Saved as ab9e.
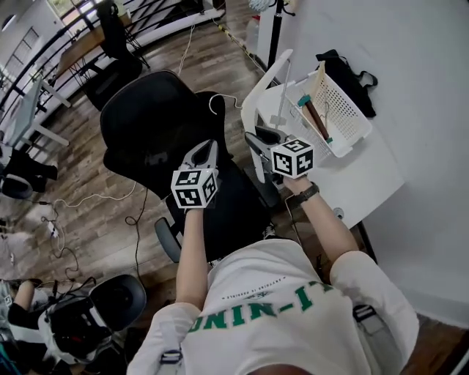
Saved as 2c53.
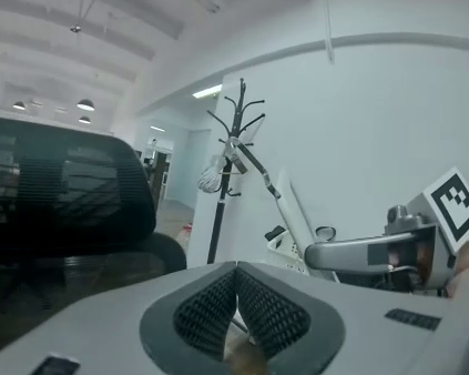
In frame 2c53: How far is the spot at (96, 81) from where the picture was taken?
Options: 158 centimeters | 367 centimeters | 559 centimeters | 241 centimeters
367 centimeters
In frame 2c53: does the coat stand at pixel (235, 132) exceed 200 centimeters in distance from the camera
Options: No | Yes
No
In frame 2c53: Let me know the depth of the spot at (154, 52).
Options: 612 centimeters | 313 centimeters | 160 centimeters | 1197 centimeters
313 centimeters
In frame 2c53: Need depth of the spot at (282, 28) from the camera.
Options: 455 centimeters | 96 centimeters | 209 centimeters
96 centimeters
